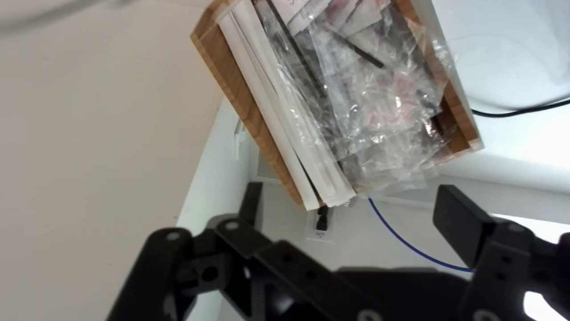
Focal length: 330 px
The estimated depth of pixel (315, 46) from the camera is 26.6 centimeters.
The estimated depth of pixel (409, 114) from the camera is 22.8 centimeters.
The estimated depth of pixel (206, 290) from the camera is 11.6 centimeters.
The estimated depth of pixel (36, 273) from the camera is 24.6 centimeters.
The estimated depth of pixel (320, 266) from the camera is 8.8 centimeters.
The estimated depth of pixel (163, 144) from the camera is 33.1 centimeters.
